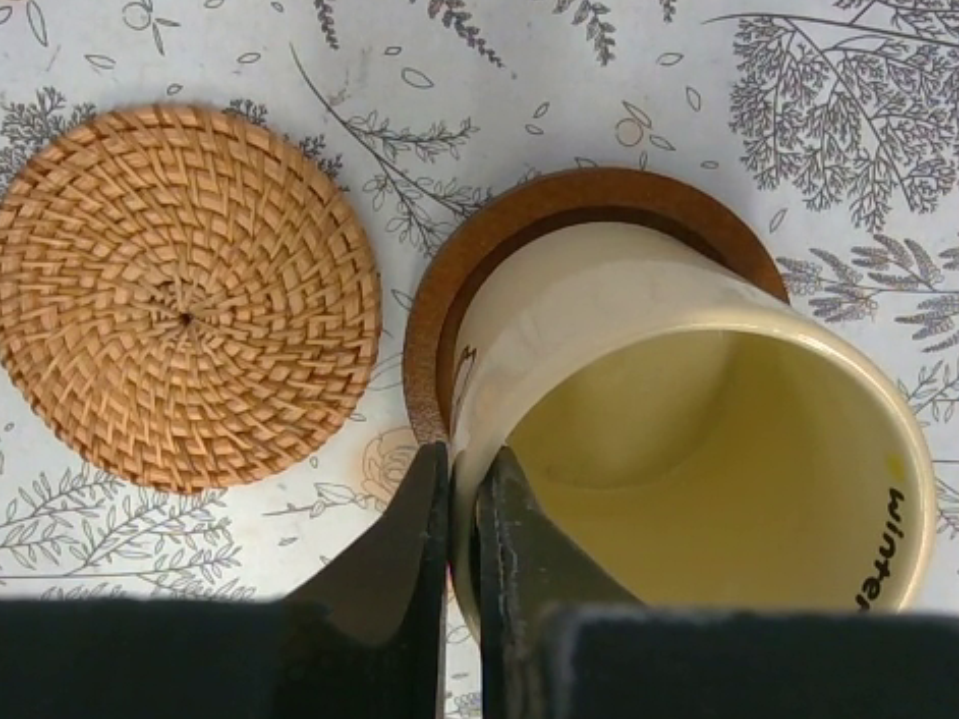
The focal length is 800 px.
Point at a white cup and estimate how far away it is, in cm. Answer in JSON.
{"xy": [711, 443], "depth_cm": 21.6}
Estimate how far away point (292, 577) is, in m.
0.245
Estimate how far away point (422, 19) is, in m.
0.205
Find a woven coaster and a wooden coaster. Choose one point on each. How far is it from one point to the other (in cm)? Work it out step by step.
Woven coaster: at (182, 280), depth: about 21.5 cm
Wooden coaster: at (571, 198), depth: about 20.8 cm
Offset across the image: about 10.6 cm
Depth offset = 21.5 - 20.8 = 0.7 cm
Total distance = sqrt(offset across the image^2 + depth offset^2) = sqrt(10.6^2 + 0.7^2) = 10.6 cm
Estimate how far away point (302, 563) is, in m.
0.244
